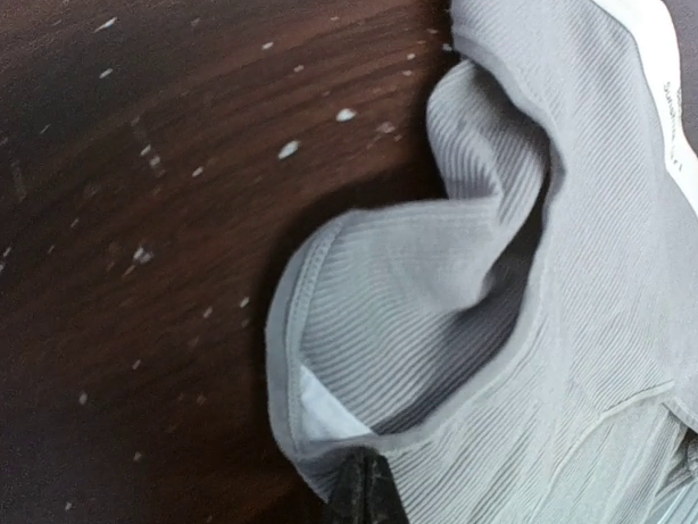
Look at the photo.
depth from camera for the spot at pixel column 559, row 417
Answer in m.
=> 0.109 meters
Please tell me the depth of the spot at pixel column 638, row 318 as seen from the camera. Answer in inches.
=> 4.9 inches
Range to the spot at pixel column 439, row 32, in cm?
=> 11.0 centimeters
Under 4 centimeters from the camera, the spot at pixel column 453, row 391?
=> no
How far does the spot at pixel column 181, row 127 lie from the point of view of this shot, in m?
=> 0.087 meters
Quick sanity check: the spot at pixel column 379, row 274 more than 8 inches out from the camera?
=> no
